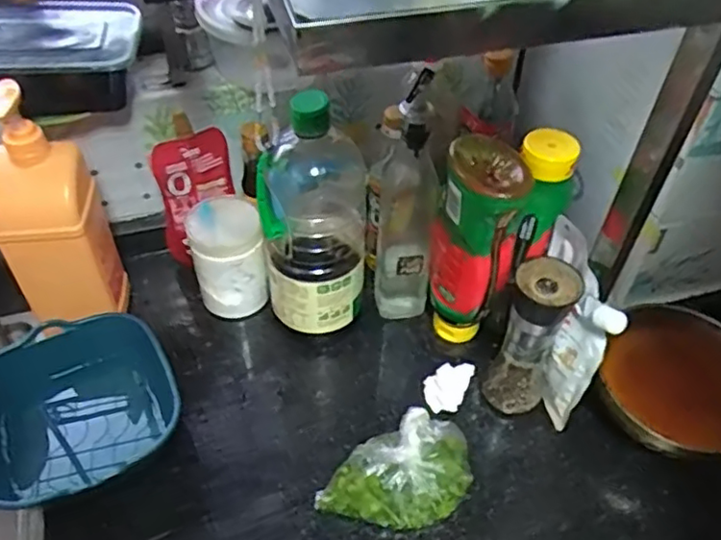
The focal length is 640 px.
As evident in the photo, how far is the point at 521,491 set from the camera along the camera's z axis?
62.8 centimetres

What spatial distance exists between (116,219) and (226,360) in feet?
0.82

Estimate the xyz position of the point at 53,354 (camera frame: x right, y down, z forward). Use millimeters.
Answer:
(-317, 87, 661)

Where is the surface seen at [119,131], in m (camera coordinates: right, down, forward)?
(-0.265, -0.153, 0.706)

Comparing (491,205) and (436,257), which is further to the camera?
(436,257)

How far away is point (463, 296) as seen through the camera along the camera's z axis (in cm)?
67.3

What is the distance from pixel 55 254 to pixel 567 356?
0.52 metres

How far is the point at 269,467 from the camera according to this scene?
638 mm

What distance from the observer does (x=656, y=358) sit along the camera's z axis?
0.68 meters

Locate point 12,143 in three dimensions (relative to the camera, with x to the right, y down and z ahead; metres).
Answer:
(-0.330, -0.120, 0.607)

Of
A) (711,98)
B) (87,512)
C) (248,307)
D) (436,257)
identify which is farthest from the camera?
(248,307)

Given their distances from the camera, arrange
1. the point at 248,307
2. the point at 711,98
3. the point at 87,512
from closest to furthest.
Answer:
the point at 711,98 < the point at 87,512 < the point at 248,307

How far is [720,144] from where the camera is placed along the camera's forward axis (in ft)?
1.89

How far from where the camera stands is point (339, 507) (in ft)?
1.97

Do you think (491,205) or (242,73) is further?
(242,73)

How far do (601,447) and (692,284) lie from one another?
22.5cm

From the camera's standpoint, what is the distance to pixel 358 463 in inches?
23.50

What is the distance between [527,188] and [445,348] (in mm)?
255

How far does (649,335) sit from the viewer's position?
2.253 ft

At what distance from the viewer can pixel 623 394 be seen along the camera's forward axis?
0.68m

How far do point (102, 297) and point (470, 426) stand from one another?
43.5 cm

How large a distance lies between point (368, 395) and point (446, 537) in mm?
171
